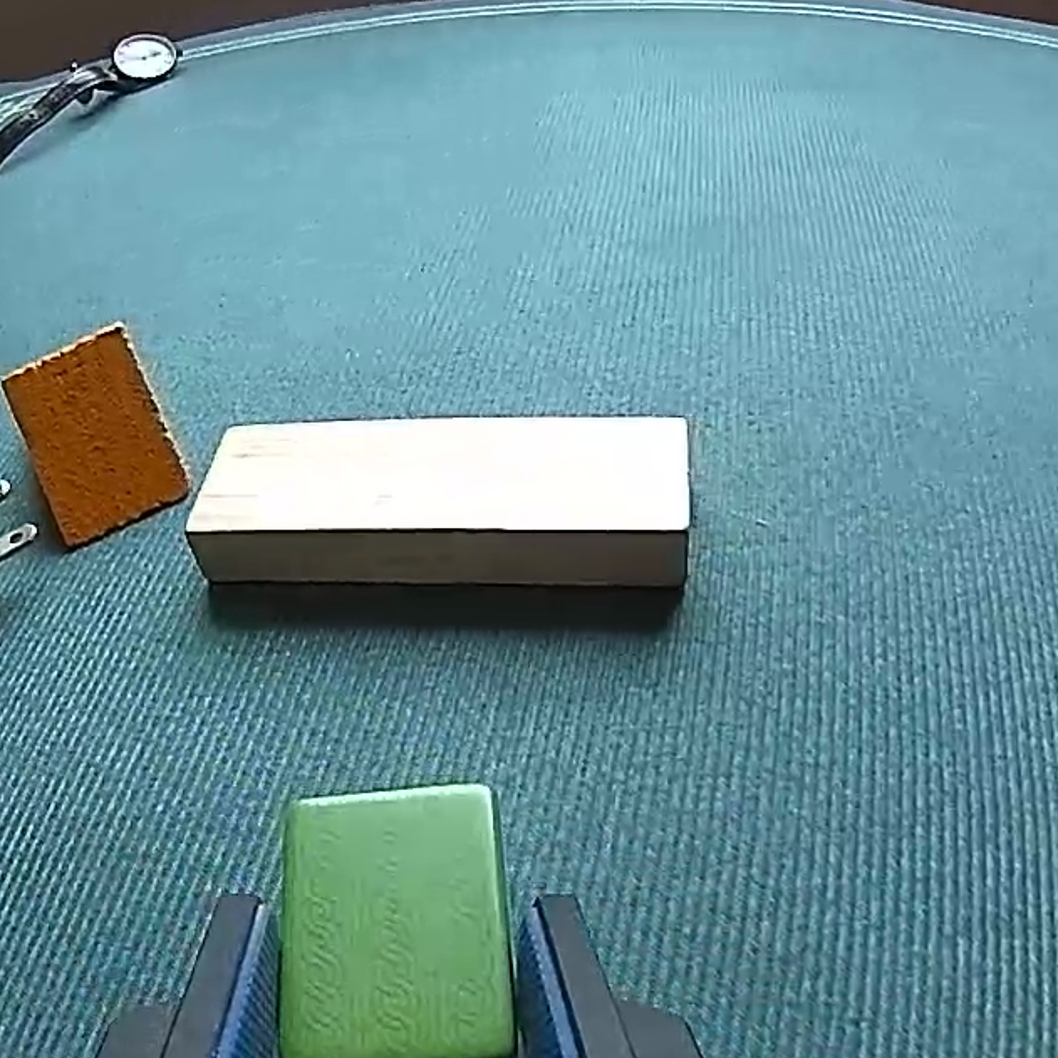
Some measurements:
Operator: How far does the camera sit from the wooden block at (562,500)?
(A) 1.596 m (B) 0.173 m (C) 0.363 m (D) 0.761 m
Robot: B
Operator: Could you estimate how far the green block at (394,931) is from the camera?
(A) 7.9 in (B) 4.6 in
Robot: B
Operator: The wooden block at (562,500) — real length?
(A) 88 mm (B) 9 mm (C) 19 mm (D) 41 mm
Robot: A
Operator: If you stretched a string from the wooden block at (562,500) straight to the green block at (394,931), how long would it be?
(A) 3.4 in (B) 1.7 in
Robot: A
